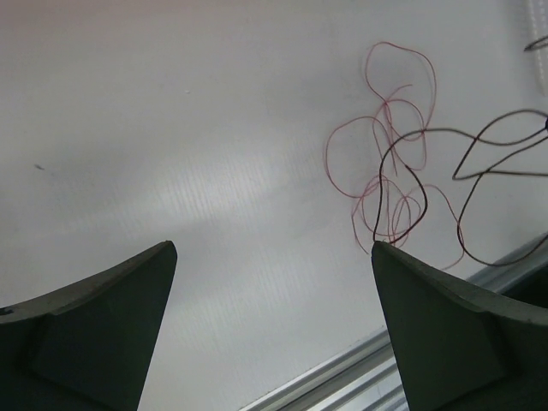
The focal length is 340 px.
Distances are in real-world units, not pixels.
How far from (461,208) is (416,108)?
148 millimetres

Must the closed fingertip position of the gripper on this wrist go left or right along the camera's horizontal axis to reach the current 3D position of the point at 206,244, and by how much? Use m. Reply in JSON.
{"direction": "left", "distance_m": 0.054}

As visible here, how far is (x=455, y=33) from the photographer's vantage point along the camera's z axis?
411mm

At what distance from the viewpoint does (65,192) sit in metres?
0.271

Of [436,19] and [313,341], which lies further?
[436,19]

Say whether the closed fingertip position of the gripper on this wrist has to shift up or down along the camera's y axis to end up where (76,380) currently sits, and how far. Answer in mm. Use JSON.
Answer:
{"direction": "down", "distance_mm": 21}

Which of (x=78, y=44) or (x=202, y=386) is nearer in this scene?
(x=78, y=44)

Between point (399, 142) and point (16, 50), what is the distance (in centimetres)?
37.7

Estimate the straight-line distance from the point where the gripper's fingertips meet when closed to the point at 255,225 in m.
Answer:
0.179

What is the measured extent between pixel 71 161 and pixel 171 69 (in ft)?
0.384

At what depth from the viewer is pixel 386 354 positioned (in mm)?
399

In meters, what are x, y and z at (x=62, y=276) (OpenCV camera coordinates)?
(-0.167, 0.050, 0.273)

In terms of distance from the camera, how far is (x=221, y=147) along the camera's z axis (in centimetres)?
31.3

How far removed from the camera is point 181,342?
30.9 centimetres

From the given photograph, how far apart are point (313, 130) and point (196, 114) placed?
12.2cm

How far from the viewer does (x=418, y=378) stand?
10.0cm

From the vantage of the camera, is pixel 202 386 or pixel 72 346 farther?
pixel 202 386

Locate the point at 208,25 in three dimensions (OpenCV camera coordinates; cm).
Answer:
(-5.3, -17.8, 30.4)

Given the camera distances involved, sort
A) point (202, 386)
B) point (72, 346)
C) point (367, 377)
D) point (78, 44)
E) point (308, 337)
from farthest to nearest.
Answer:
point (367, 377) > point (308, 337) > point (202, 386) > point (78, 44) > point (72, 346)

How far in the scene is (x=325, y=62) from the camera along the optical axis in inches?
13.69

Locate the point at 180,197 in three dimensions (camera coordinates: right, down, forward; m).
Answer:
(-0.078, -0.017, 0.302)

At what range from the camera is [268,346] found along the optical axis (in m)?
0.340

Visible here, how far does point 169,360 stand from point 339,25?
1.259 feet

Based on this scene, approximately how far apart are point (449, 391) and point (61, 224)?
288mm

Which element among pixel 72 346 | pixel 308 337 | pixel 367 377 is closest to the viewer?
pixel 72 346

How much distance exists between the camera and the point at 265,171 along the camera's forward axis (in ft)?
1.082

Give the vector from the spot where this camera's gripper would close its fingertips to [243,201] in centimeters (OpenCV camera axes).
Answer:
(-2.0, -3.1, 17.4)
